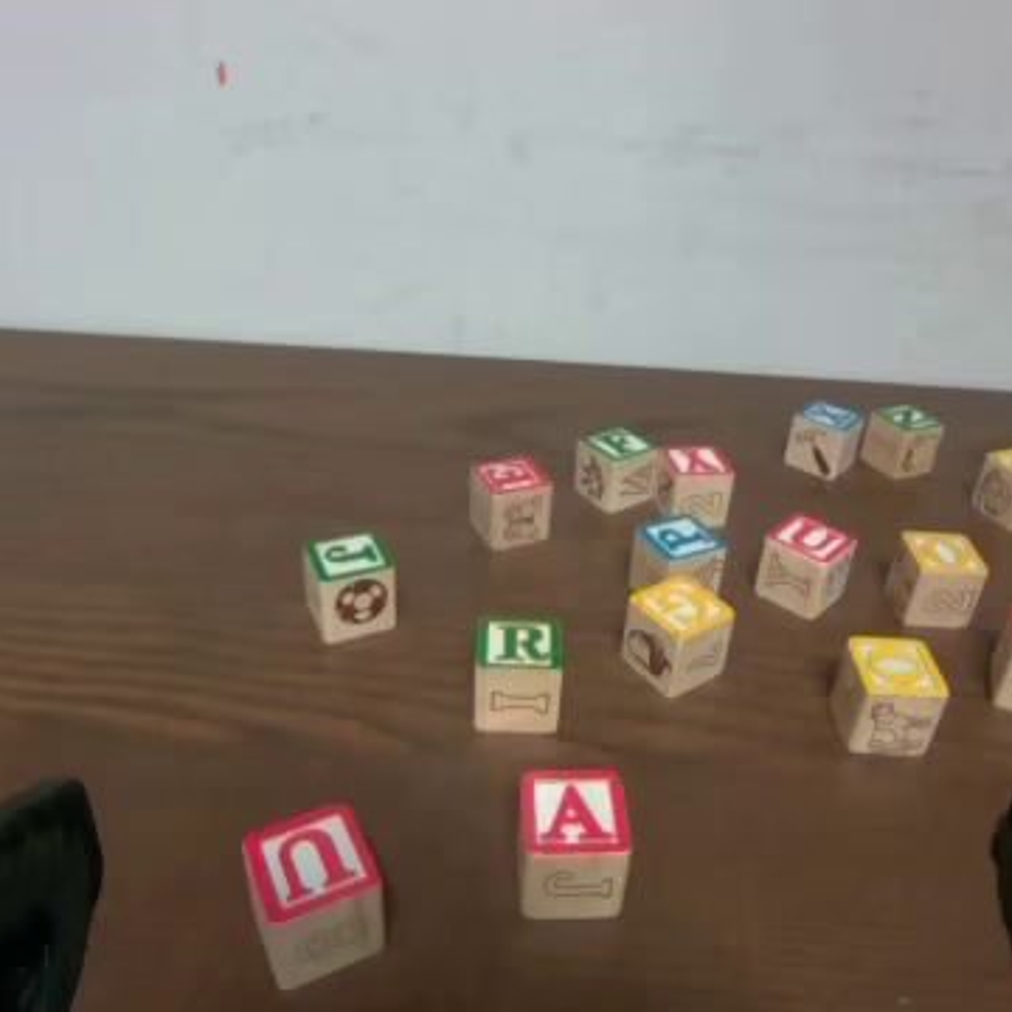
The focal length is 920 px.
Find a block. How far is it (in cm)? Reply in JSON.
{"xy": [313, 870], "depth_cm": 24.2}
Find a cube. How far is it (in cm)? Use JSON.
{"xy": [886, 701], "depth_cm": 31.6}
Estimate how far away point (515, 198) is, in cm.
56.6
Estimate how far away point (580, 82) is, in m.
0.53
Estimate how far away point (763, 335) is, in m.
0.61
